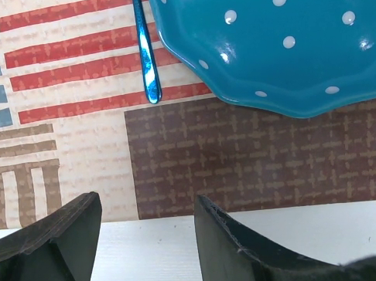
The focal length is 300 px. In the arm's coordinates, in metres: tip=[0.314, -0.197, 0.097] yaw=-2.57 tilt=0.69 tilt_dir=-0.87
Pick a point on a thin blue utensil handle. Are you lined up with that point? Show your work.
Thin blue utensil handle: pixel (146, 47)
Where the gripper would land if lowered vertically: (159, 164)
Offset right in the image ≈ -0.009 m
Offset up in the image ≈ 0.083 m
Image right, in the arm's axes = (cos(yaw), sin(yaw)) = (cos(-2.57), sin(-2.57)) = (-0.841, -0.541)
Image up, in the arm's axes = (-sin(yaw), cos(yaw)) = (0.541, -0.841)
Move = offset right × image right + offset up × image up = -0.009 × (-0.841, -0.541) + 0.083 × (0.541, -0.841) = (0.052, -0.065) m
Goal = tip + move = (0.314, -0.197) + (0.052, -0.065) = (0.366, -0.262) m
Length of the move = √(0.052² + (-0.065)²) = 0.083 m
Lined up (within 0.02 m)? 0.083 ≥ 0.02, so no
